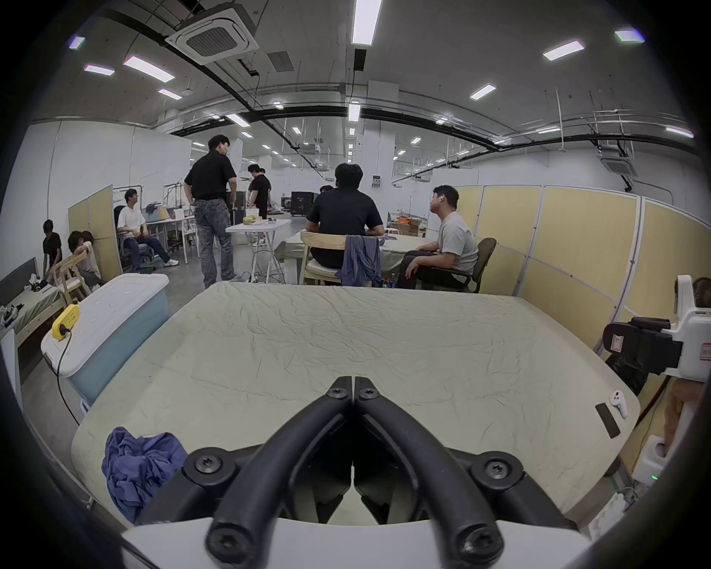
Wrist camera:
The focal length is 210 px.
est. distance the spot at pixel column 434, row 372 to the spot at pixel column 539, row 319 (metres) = 0.88
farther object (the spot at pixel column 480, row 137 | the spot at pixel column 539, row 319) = spot at pixel column 480, row 137
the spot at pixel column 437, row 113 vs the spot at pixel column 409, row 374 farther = spot at pixel column 437, row 113
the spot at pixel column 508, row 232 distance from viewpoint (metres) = 1.75
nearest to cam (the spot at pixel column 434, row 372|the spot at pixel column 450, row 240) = spot at pixel column 434, row 372
